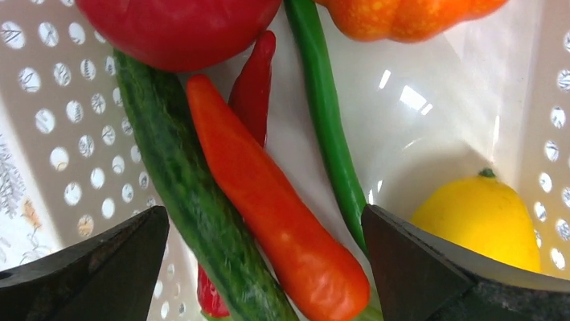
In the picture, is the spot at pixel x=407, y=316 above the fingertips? No.
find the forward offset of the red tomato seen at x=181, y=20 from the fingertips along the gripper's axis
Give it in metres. Around 0.028 m.
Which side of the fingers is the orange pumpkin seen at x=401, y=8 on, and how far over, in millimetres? 44 mm right.
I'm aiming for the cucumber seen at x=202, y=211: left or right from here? Left.
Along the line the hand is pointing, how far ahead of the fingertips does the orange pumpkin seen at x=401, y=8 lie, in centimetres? Around 3.0 cm.
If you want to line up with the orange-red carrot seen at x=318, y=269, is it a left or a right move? Right.
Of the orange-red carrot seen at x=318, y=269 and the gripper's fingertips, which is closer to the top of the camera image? The gripper's fingertips.
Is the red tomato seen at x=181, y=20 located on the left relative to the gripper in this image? Yes.
